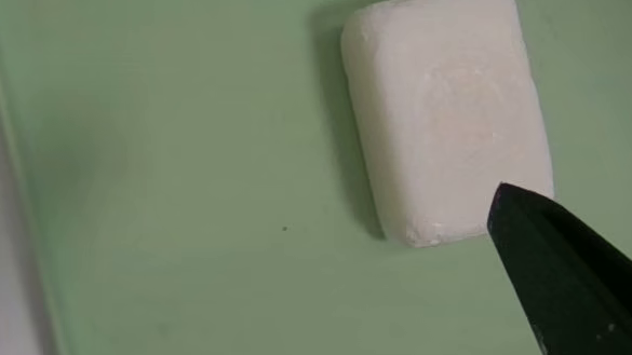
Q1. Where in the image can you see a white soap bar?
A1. (446, 113)

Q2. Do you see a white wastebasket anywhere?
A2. No.

